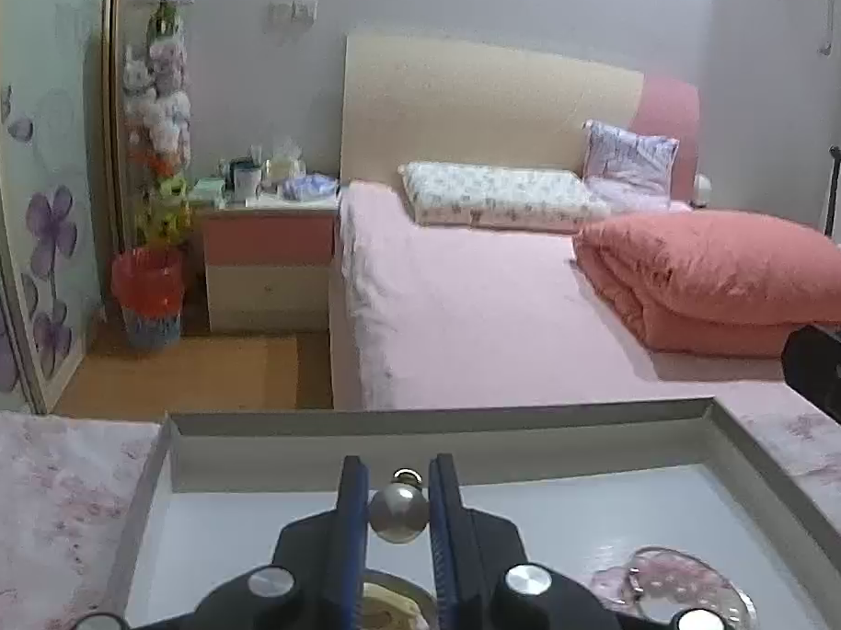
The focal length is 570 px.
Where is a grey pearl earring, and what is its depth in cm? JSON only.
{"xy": [397, 509], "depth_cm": 12.0}
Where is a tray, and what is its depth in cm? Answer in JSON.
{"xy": [602, 481], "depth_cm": 29.4}
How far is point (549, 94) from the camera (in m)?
1.94
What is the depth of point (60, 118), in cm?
141.4
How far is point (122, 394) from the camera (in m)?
1.55
